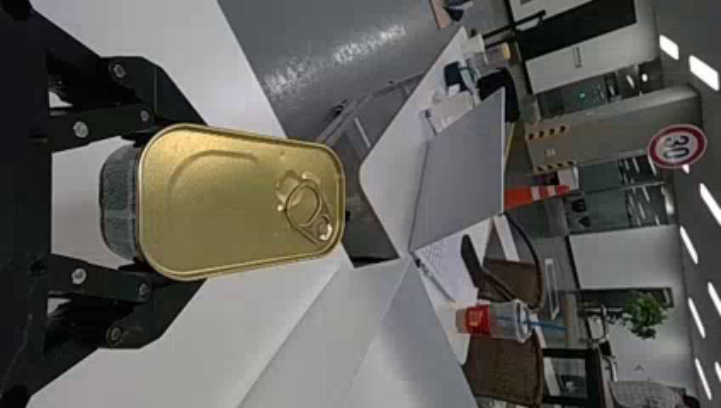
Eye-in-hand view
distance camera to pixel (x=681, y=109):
6.168 metres.
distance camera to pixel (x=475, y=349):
1.583 metres.
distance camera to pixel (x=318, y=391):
0.246 metres.
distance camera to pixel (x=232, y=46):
0.327 metres.
